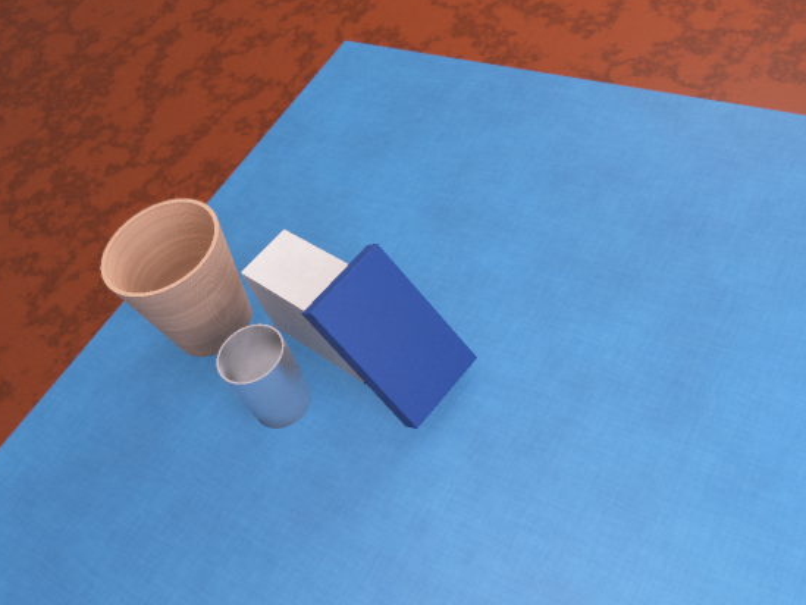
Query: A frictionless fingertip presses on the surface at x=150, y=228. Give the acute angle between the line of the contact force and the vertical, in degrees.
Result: Approximately 81 degrees.
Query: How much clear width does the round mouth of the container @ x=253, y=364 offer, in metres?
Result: Approximately 0.043 m.
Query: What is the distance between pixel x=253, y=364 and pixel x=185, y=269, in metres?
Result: Approximately 0.111 m.
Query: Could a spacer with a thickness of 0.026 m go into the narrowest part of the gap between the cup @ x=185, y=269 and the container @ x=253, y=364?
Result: Yes.
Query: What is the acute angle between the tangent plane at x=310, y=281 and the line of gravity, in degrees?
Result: Approximately 90 degrees.
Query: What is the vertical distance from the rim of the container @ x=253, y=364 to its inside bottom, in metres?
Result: Approximately 0.052 m.
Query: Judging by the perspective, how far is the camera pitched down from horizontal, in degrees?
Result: Approximately 49 degrees.
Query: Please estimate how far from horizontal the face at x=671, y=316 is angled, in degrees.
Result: Approximately 0 degrees.
